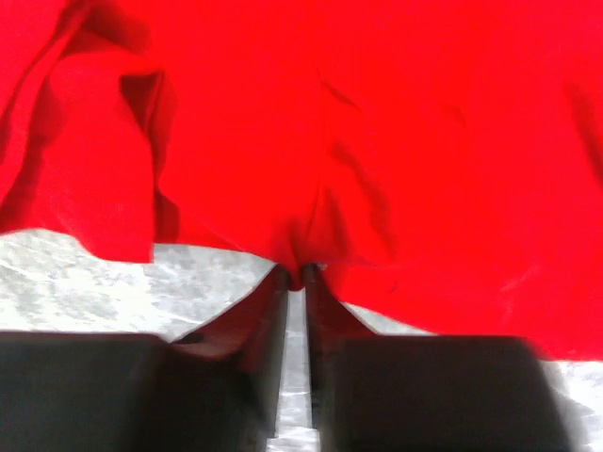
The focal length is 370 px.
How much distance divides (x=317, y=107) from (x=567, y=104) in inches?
3.14

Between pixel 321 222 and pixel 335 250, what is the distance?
1.2 cm

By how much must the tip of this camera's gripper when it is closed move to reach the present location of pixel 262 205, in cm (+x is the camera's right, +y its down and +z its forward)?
(-1.1, -2.5, -2.1)

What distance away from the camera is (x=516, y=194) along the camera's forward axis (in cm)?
13.1

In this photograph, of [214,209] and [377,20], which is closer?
[377,20]

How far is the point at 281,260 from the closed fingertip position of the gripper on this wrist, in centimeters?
1.2

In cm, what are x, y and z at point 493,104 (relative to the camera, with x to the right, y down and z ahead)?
(5.9, -3.8, 11.7)

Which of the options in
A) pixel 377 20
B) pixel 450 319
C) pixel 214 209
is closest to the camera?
pixel 377 20

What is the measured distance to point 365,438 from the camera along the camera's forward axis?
0.029 m

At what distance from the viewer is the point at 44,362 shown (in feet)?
0.107

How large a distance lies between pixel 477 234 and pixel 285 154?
7.7 cm

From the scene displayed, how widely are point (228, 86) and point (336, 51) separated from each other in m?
0.034

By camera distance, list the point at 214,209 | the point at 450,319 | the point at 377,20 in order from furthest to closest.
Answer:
1. the point at 450,319
2. the point at 214,209
3. the point at 377,20

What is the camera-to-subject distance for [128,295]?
0.507ft

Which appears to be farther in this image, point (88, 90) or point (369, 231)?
point (369, 231)

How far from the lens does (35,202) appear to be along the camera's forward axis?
0.125 metres

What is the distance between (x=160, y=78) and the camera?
109 millimetres

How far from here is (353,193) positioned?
5.10 inches

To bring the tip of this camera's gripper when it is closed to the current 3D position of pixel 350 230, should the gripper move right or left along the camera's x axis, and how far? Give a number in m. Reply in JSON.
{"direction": "right", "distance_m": 0.020}

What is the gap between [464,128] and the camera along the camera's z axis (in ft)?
0.395

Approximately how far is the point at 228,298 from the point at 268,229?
0.044 metres

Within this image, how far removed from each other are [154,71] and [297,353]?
135mm

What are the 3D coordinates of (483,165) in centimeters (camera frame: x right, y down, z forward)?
(6.0, -2.0, 12.6)

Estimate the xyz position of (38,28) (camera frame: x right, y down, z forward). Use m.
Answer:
(-0.073, -0.053, 0.099)

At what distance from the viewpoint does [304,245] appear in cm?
13.7

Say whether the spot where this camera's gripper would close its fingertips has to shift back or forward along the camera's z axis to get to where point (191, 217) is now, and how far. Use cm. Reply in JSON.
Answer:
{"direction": "back", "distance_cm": 1.9}
